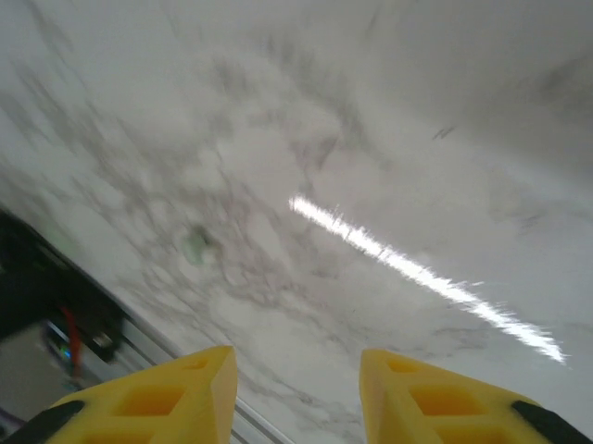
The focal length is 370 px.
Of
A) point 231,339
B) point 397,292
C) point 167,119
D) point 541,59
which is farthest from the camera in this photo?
point 231,339

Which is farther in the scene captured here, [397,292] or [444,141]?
[397,292]

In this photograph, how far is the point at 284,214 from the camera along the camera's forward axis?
7.92 inches

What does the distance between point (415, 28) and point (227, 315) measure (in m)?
0.201

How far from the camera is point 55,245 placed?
0.347m

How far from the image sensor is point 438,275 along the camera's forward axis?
0.554 feet

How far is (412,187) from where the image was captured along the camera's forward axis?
6.40 inches

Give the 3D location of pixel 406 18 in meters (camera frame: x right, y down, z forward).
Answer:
(0.043, -0.082, 0.143)

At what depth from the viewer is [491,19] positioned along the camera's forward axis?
0.427 feet

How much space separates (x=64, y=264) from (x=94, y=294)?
45mm

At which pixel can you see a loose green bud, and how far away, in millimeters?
[195,246], 241 millimeters

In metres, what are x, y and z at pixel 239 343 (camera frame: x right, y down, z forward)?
(-0.040, 0.083, 0.255)

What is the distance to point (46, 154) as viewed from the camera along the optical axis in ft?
1.000

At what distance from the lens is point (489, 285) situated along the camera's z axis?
0.159 metres

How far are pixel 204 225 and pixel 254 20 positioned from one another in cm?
12.3

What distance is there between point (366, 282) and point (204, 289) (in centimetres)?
12.2

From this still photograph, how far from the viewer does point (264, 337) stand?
24.0 cm

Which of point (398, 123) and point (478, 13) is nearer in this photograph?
point (478, 13)
